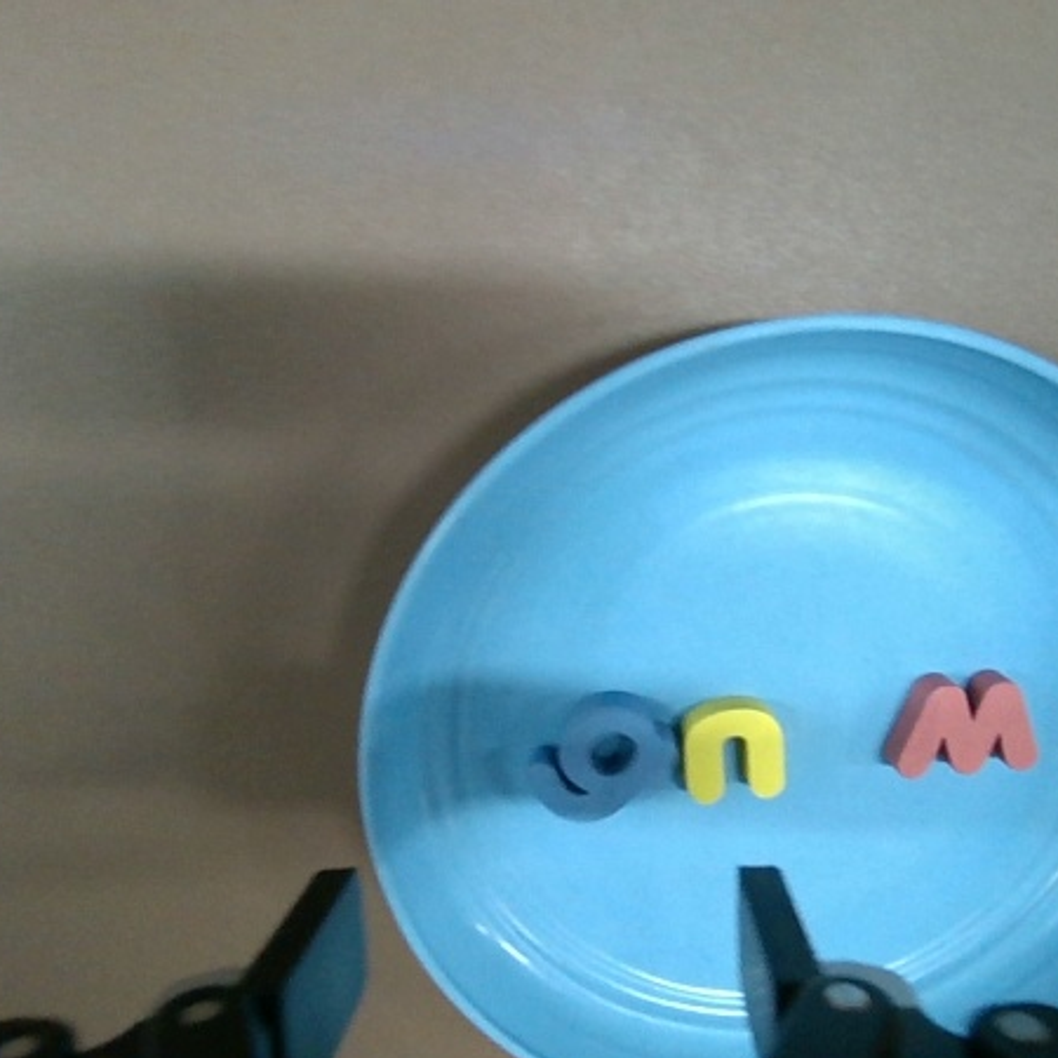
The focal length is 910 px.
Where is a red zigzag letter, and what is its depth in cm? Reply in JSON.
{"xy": [946, 722], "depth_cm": 21.5}
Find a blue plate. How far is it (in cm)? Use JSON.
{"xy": [805, 516], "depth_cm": 20.5}
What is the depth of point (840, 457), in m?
0.200
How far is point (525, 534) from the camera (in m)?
0.194
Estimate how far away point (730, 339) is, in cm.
17.2
